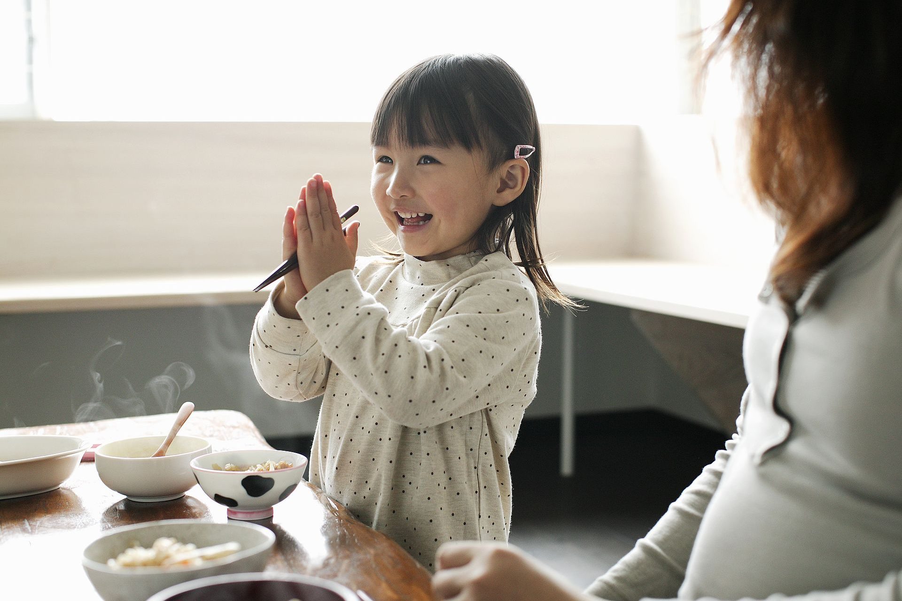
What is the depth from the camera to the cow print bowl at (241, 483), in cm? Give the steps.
Edge pixels: (190, 464), (307, 464)
Physical span parallel to the image plane ≈ 12.0 cm
Span in pixels = 307 - 190 = 117 px
Focal length ≈ 860 px
Distance = focal length × physical span / span in pixels = 860 × 12.0 / 117 = 88.2 cm
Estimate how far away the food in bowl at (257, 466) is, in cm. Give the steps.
Edge pixels: (212, 468), (292, 463)
Physical span parallel to the image plane ≈ 9.0 cm
Span in pixels = √((292 - 212)² + (468 - 463)²) = 80 px
Distance = focal length × physical span / span in pixels = 860 × 9.0 / 80 = 96.8 cm
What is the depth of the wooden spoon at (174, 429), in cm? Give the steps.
Edge pixels: (191, 402), (158, 456)
Physical span parallel to the image plane ≈ 7.9 cm
Span in pixels = √((191 - 158)² + (456 - 402)²) = 63 px
Distance = focal length × physical span / span in pixels = 860 × 7.9 / 63 = 107.8 cm
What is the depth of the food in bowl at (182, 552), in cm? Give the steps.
Edge pixels: (122, 552), (237, 552)
Physical span parallel to the image plane ≈ 9.0 cm
Span in pixels = 237 - 122 = 115 px
Distance = focal length × physical span / span in pixels = 860 × 9.0 / 115 = 67.3 cm
